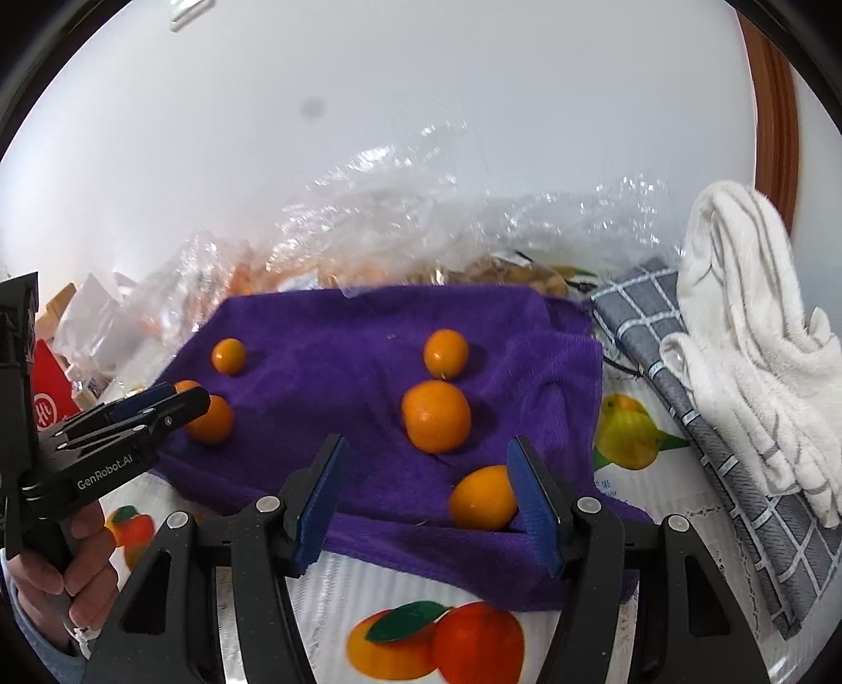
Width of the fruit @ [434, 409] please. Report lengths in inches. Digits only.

1.4

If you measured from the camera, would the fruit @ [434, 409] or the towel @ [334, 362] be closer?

fruit

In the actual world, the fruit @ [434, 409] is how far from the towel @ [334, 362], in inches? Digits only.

4.9

